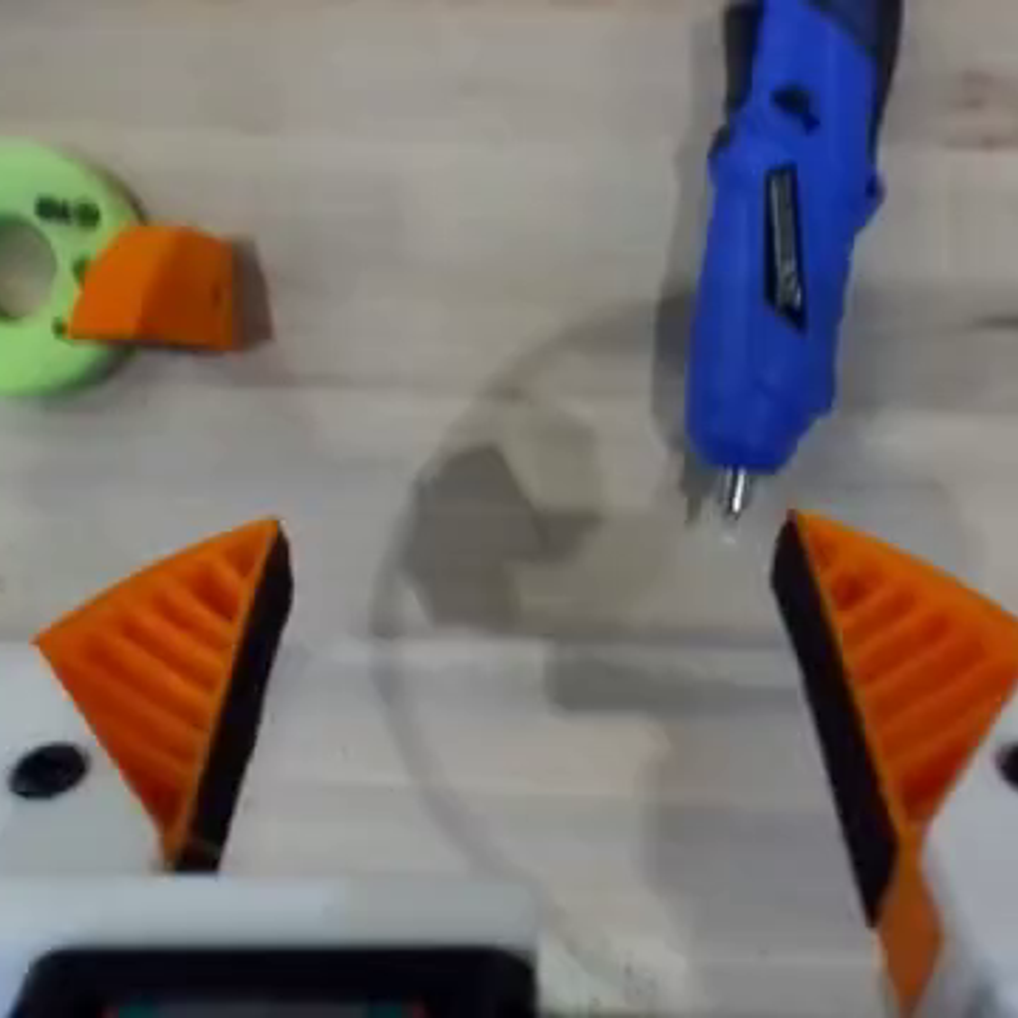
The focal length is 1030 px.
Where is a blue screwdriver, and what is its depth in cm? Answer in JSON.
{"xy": [807, 46], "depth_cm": 31.3}
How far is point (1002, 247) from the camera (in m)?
0.351
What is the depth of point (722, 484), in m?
0.354
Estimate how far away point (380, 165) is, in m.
0.360
